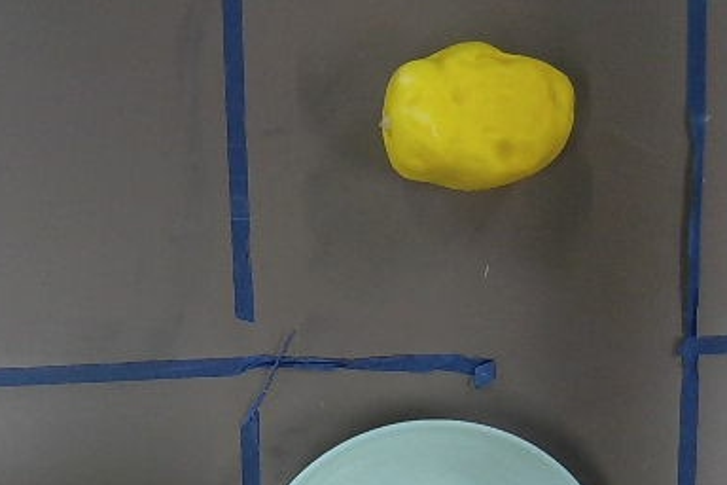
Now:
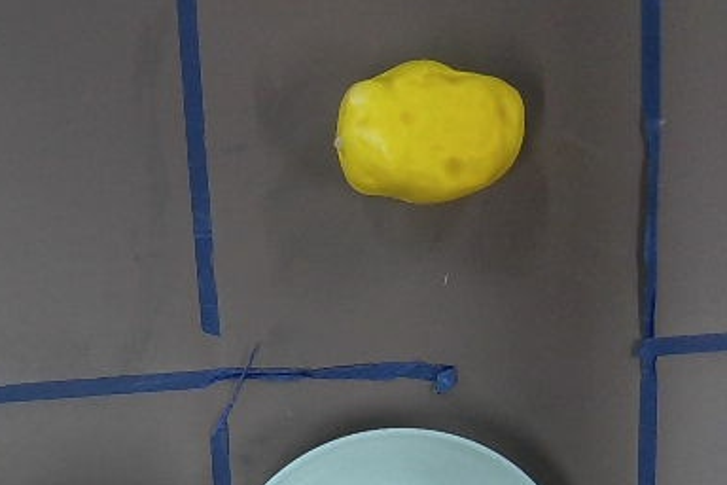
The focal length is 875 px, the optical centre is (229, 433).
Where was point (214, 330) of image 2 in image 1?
[248, 316]
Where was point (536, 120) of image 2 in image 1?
[583, 110]
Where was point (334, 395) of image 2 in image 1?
[369, 386]
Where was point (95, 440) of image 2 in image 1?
[121, 427]
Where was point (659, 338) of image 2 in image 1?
[701, 337]
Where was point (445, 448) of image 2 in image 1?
[484, 442]
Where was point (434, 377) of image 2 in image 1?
[472, 371]
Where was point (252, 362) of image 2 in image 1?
[286, 350]
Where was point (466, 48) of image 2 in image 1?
[513, 37]
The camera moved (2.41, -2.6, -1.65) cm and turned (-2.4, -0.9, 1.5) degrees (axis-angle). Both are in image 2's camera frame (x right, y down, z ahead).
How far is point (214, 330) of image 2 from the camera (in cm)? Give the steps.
Same point in image 1: (248, 316)
Lens distortion: small
Corrected for the turn = (248, 316) rotated by (2.4, 0.9, -1.5) degrees = (258, 278)
Shift in y = 278 - 330 = -52 px
Pixels from centre = 278 - 433 = -155 px
Depth = (focal length * move down - pixels from centre * move ahead) / shift = (875 * (-2.6) - (-155) * (-1.65)) / (-52) = (-2275 - 255.75) / (-52) = -2530.75 / (-52) = 48.7 cm
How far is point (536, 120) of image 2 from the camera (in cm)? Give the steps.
Same point in image 1: (583, 110)
Lens distortion: small
Corrected for the turn = (583, 110) rotated by (2.4, 0.9, -1.5) degrees = (596, 56)
Shift in y = 56 - 120 = -64 px
Pixels from centre = 56 - 433 = -377 px
Depth = (focal length * move down - pixels from centre * move ahead) / shift = (875 * (-2.6) - (-377) * (-1.65)) / (-64) = (-2275 - 622.05) / (-64) = -2897.05 / (-64) = 45.3 cm
